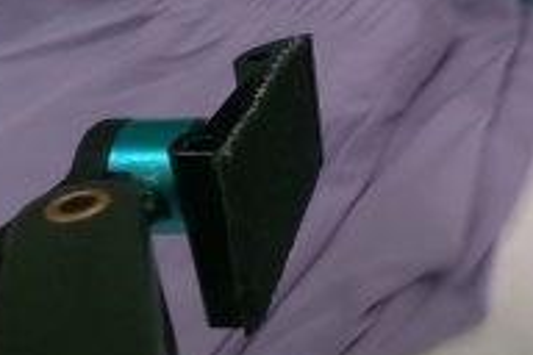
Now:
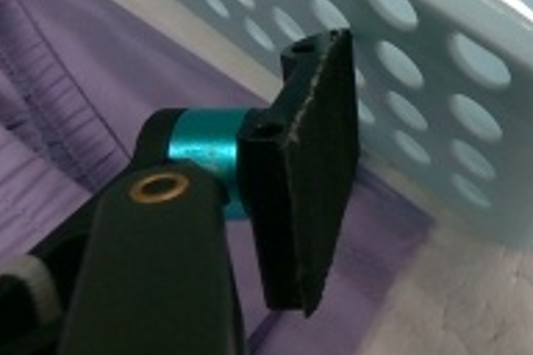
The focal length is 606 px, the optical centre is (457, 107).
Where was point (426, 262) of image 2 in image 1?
out of view
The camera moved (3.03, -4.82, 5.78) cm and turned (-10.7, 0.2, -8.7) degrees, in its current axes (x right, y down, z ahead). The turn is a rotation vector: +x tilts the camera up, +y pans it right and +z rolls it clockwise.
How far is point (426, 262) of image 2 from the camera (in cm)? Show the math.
Match in image 1: out of view, so can't triangulate
Depth by eye: about 13.4 cm
